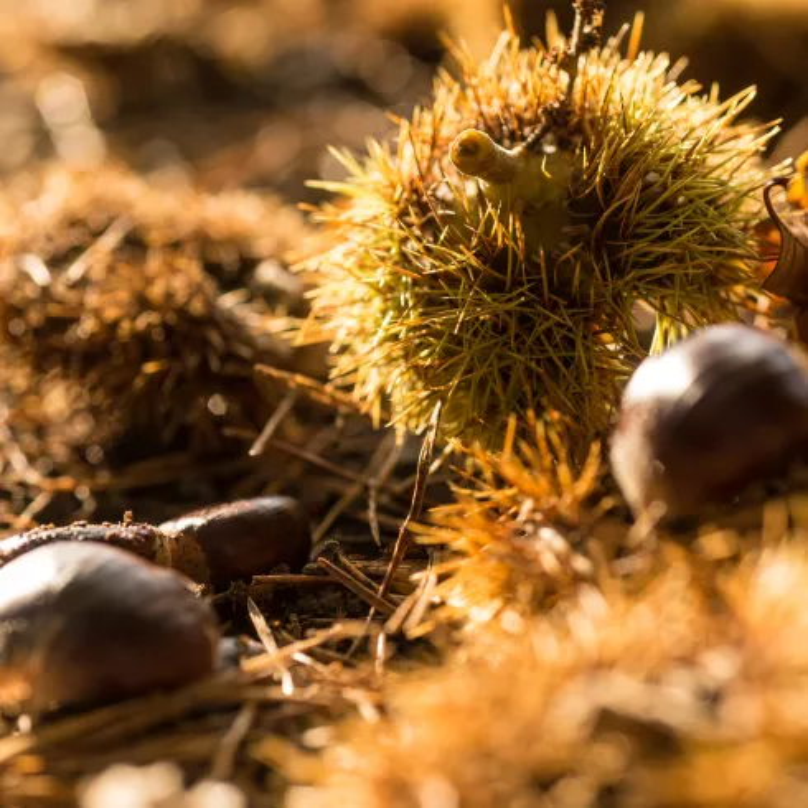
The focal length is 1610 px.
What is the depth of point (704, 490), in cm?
20.2
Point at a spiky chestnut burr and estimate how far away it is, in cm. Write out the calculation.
Position in the image: (536, 238)
Edge pixels: (338, 357), (751, 99)
Apparent size = sqrt((751 - 338)**2 + (357 - 99)**2) = 487 px
Physical size ~ 7.4 cm
Distance from the camera = focal length * physical size / apparent size = 1610 * 7.4 / 487 = 24.5 cm
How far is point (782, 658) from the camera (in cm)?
17.1
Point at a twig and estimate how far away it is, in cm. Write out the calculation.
Position in the image: (416, 500)
Edge pixels: (383, 596), (439, 403)
Apparent size = sqrt((439 - 383)**2 + (596 - 403)**2) = 201 px
Physical size ~ 3.0 cm
Distance from the camera = focal length * physical size / apparent size = 1610 * 3.0 / 201 = 24.0 cm
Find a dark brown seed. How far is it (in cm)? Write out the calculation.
Position in the image: (246, 536)
Edge pixels: (165, 535), (310, 535)
Apparent size = 310 - 165 = 145 px
Physical size ~ 2.2 cm
Distance from the camera = focal length * physical size / apparent size = 1610 * 2.2 / 145 = 24.4 cm
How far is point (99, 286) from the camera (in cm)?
30.7
